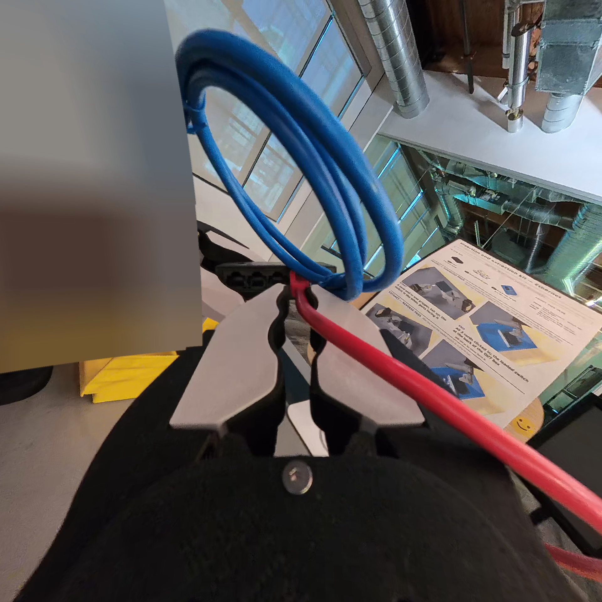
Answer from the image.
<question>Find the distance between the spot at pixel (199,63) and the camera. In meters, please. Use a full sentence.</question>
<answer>The spot at pixel (199,63) lies at roughly 0.069 m from the camera.</answer>
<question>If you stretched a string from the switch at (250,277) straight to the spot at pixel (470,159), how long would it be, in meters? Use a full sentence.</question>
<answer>A straight line from the switch at (250,277) to the spot at pixel (470,159) would be 3.263 m long.</answer>
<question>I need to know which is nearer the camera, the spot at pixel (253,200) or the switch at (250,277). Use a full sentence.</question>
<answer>From the camera's viewpoint, the closer of the spot at pixel (253,200) and the switch at (250,277) is the switch at (250,277).</answer>
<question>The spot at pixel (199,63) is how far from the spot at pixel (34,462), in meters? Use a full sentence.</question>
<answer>The spot at pixel (34,462) and the spot at pixel (199,63) sit about 0.394 m from each other.</answer>
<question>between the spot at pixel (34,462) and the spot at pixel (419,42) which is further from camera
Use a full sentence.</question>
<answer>Given the spot at pixel (34,462) and the spot at pixel (419,42), the farther one from the lens is the spot at pixel (419,42).</answer>
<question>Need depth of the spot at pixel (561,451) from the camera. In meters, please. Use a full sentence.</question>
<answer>The spot at pixel (561,451) is at a depth of 0.688 m.</answer>
